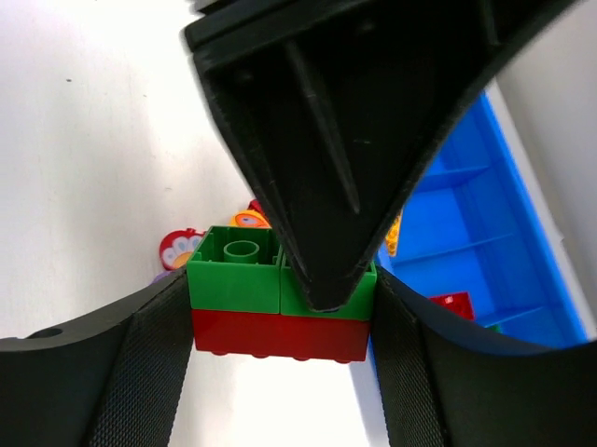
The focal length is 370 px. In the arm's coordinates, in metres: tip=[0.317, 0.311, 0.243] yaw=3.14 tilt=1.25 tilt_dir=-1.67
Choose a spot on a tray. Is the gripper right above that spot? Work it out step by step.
Tray: at (465, 205)
Spot straight below the gripper: (283, 269)
Offset right in the image: about 0.281 m
Offset up in the image: about 0.147 m
Image right, in the arm's axes = (cos(yaw), sin(yaw)) = (cos(3.14), sin(3.14)) = (-1.000, 0.002)
Image up, in the arm's axes = (-sin(yaw), cos(yaw)) = (-0.002, -1.000)
Move = offset right * image right + offset up * image up = 0.281 * (-1.000, 0.002) + 0.147 * (-0.002, -1.000) = (-0.281, -0.146) m
Goal = tip + move = (0.317, 0.311) + (-0.281, -0.146) = (0.036, 0.165) m
Length of the move = sqrt((-0.281)^2 + (-0.146)^2) = 0.317 m
Lined up (within 0.02 m)? 0.317 >= 0.02, so no
